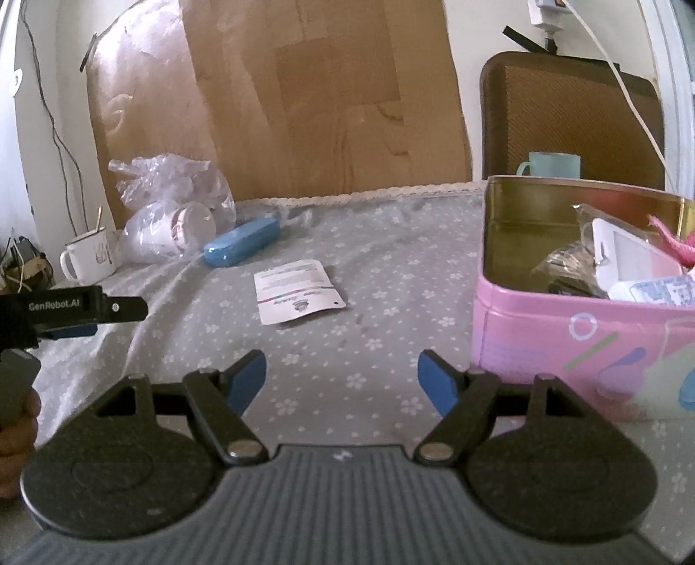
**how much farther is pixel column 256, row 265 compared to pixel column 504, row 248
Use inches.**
That's about 2.8 inches.

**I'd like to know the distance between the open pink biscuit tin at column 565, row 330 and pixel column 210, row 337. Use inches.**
Approximately 9.5 inches.

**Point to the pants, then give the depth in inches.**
The camera can't see the pants from here.

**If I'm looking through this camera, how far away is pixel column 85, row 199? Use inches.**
I'd say 23.8 inches.

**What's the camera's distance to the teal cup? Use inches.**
That's 13.6 inches.

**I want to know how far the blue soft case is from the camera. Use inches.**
That's 15.9 inches.

